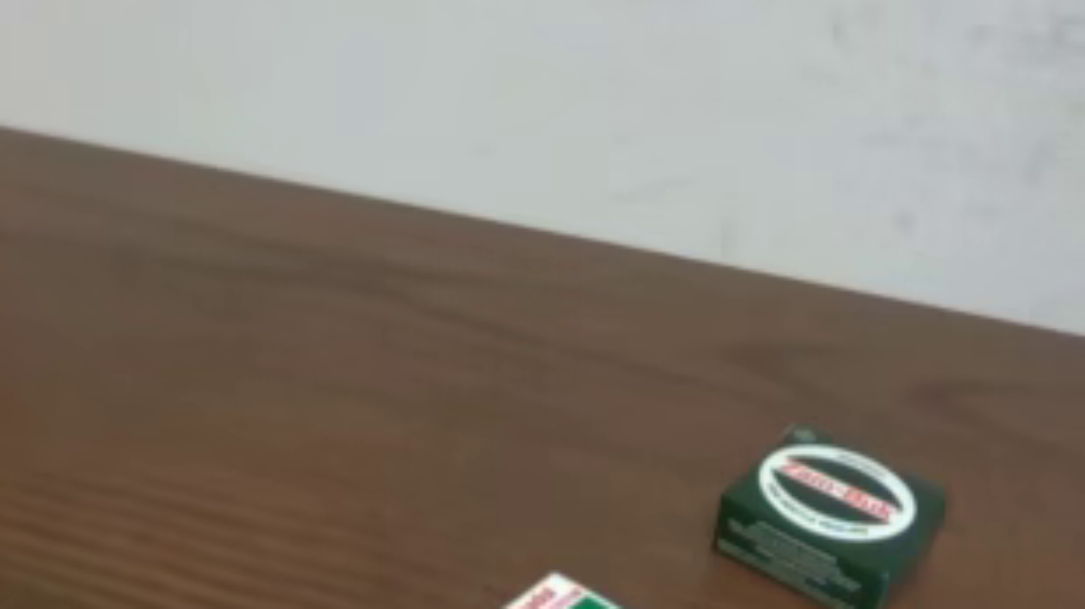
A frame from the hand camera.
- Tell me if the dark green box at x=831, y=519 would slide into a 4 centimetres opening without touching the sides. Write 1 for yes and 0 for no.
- 0
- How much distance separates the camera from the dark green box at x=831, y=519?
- roughly 15.2 inches
